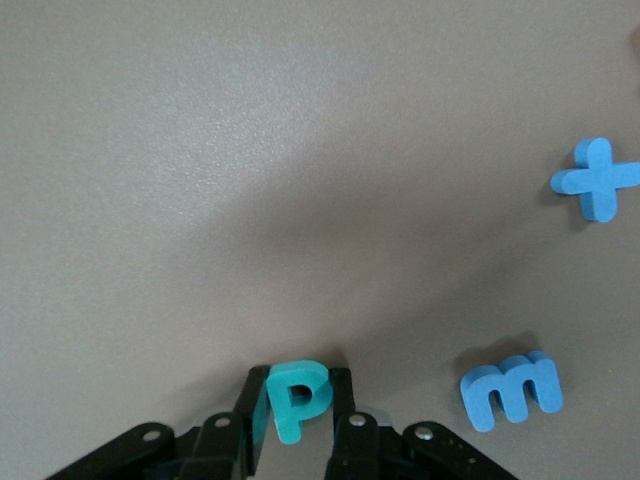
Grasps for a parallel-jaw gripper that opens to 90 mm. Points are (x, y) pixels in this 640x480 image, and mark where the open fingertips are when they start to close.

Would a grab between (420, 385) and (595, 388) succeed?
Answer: Yes

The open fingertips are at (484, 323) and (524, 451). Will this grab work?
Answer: Yes

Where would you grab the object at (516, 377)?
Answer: [[494, 337], [520, 437]]

